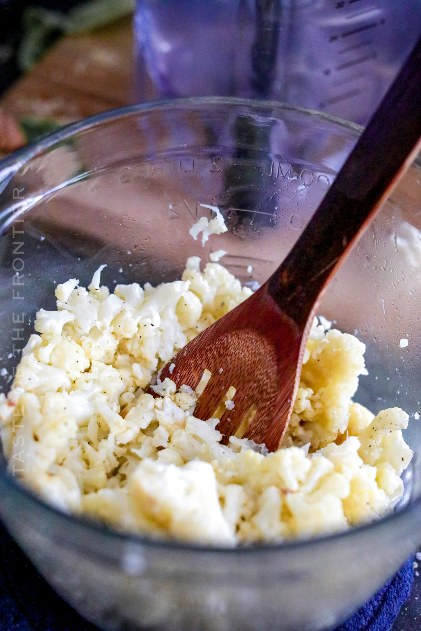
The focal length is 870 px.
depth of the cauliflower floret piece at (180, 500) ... 35.2cm
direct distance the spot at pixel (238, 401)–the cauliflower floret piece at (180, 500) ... 8.5cm
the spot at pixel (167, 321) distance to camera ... 45.0cm
